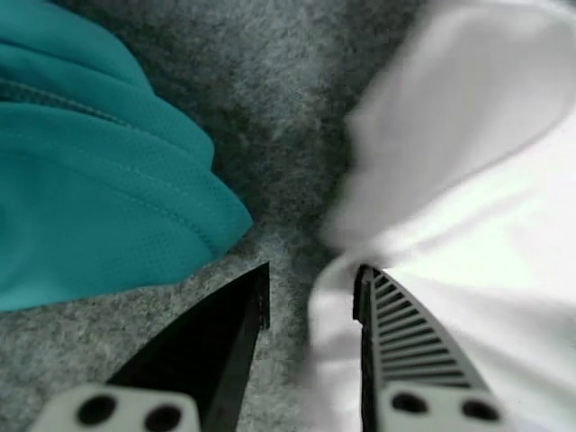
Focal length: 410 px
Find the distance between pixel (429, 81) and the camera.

around 12.3 cm

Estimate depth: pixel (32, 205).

around 10.6 cm

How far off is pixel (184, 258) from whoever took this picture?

around 11.3 cm

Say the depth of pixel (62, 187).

around 10.8 cm

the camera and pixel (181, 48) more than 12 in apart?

no

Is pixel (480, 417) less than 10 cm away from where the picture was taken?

yes

